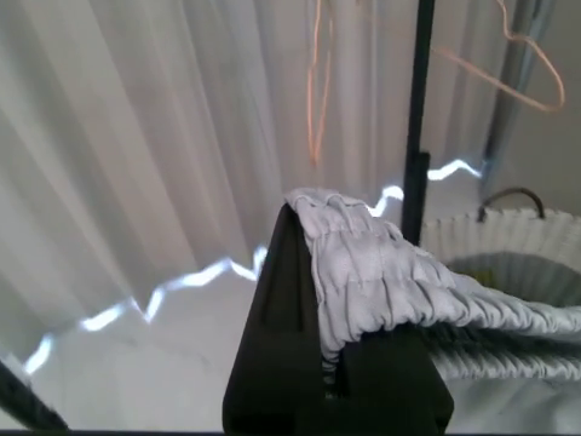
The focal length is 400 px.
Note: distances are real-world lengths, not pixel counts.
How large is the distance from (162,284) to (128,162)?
1.729 ft

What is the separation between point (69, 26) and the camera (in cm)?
91.3

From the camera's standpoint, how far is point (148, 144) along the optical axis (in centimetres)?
116.2

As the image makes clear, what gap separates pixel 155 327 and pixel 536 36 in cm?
167.1

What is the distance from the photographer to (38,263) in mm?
1210

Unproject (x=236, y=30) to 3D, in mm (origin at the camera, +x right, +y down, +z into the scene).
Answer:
(-153, -529, 1101)

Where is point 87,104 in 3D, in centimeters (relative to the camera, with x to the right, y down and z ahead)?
(-54.5, -30.4, 102.9)

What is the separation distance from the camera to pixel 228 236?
1.480 m

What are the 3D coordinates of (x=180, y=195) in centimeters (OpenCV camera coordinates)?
(-37.1, -7.5, 131.5)

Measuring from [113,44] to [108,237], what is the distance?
581 millimetres

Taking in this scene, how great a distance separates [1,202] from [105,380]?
0.633m

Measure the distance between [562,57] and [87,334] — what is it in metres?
1.879

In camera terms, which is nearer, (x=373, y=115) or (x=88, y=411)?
(x=88, y=411)

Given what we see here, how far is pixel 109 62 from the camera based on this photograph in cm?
99.4

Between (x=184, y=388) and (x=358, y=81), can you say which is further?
(x=358, y=81)

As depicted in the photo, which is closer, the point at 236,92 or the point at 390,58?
the point at 236,92

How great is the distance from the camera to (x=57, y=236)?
118.7 centimetres

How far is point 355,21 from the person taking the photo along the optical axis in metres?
1.282

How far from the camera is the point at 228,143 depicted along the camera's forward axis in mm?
1265

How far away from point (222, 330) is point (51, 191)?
693 mm

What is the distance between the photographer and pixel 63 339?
137.5cm
